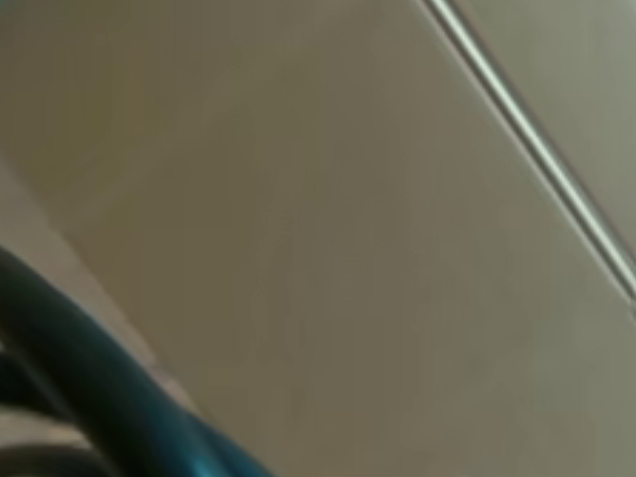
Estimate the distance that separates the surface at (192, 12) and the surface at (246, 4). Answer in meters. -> The distance is about 0.054 meters.
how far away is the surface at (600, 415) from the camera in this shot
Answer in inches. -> 34.5 inches, roughly.
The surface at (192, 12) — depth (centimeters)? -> About 90.2 centimeters from the camera.
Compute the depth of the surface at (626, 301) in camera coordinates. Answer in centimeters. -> Roughly 84.9 centimeters from the viewpoint.
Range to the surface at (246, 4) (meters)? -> Maybe 0.888 meters.
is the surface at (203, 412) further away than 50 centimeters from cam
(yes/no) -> yes
